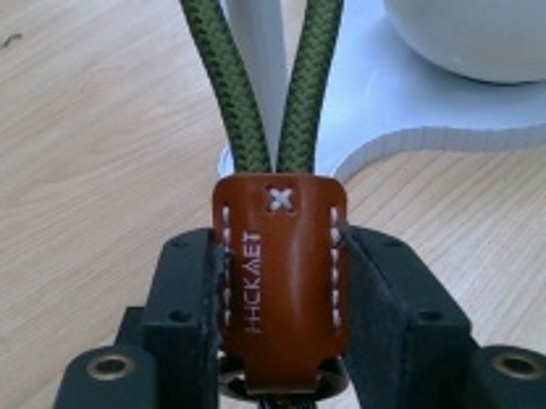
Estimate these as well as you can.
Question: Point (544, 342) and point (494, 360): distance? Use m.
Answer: 0.180 meters

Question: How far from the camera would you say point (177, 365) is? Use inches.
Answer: 2.9 inches

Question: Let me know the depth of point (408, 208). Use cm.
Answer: 27.7 centimeters

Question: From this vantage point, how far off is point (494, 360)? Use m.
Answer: 0.074 meters

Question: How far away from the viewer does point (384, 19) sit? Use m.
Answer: 0.345 meters

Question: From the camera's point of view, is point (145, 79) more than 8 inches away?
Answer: yes

